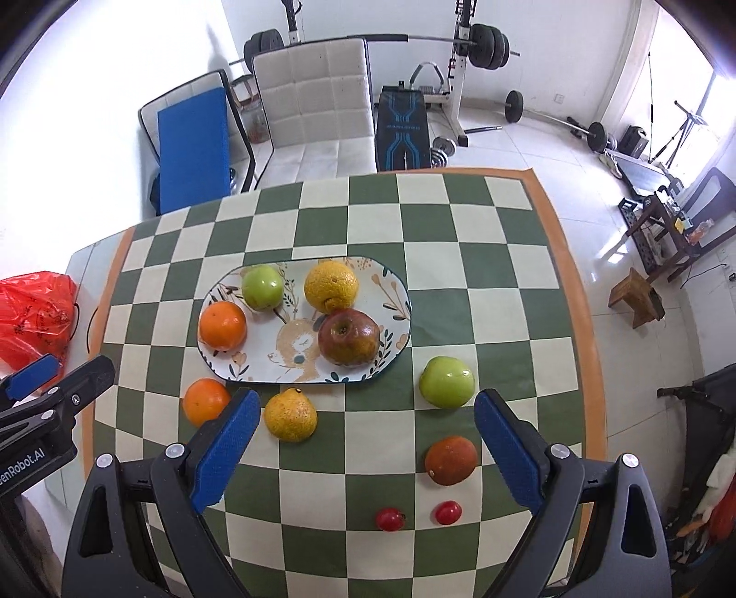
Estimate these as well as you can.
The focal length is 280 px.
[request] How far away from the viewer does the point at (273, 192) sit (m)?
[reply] 0.435
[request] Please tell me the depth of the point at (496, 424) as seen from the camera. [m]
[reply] 0.090
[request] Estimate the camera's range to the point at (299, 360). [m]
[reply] 0.321
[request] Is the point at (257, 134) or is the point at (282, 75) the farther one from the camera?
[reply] point at (257, 134)
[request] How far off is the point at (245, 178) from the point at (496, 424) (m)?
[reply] 1.081
